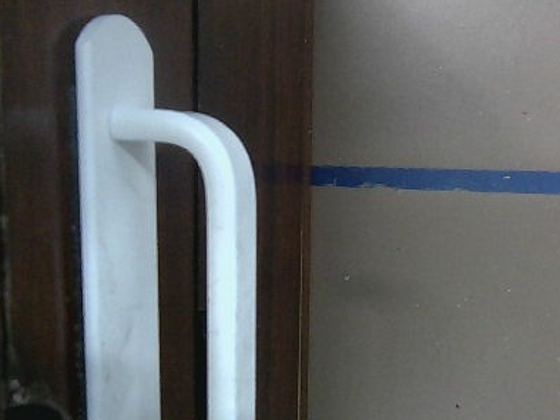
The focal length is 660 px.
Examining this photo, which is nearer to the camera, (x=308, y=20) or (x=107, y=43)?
(x=107, y=43)

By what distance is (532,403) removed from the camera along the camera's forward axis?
285mm

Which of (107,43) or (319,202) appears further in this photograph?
(319,202)

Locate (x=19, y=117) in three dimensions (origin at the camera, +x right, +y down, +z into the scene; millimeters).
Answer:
(-50, -18, 133)

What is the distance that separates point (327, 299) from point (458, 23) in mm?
138

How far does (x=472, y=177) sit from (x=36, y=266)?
0.657 ft

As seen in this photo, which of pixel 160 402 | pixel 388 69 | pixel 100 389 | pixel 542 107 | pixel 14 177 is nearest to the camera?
pixel 14 177

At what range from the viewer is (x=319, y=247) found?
12.30 inches

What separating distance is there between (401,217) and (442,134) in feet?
0.135

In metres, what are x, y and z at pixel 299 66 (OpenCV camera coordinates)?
(0.009, -0.061, 0.285)

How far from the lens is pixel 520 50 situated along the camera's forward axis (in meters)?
0.275

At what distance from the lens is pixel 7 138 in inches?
5.14

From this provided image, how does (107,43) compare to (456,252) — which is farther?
(456,252)

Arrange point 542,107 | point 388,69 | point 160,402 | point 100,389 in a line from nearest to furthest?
point 100,389 < point 160,402 < point 542,107 < point 388,69

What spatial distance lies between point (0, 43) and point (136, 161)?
4.3cm

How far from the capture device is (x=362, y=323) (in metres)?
0.308

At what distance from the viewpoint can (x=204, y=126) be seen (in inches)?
5.82

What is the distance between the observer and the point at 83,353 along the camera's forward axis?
0.154 metres

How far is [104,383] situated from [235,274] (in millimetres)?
41

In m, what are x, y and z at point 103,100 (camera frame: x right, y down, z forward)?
(-0.039, -0.024, 0.151)

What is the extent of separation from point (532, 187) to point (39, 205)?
8.24 inches

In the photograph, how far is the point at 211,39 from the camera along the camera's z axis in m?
0.208

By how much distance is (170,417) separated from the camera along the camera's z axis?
0.191m
